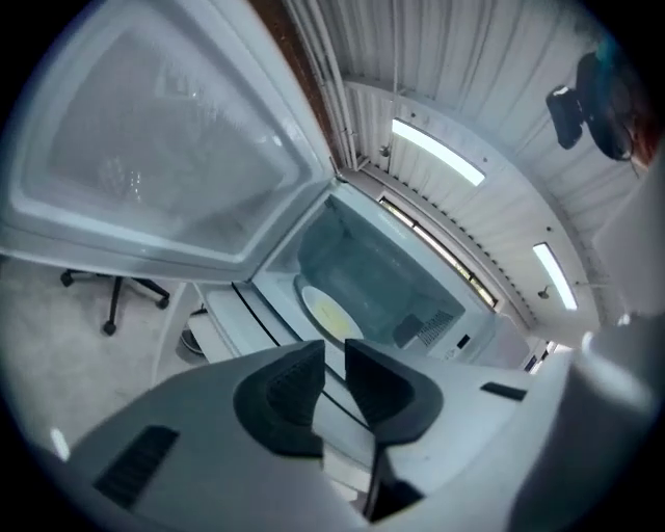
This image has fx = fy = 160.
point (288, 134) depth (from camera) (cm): 15
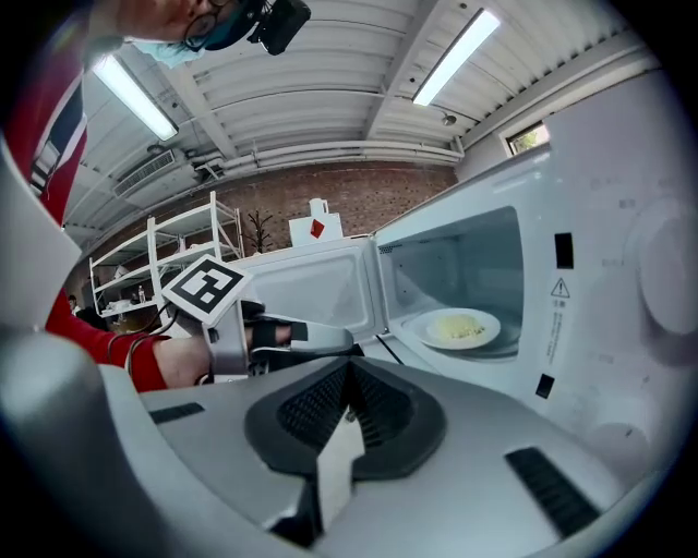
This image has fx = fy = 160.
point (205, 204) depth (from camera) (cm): 163
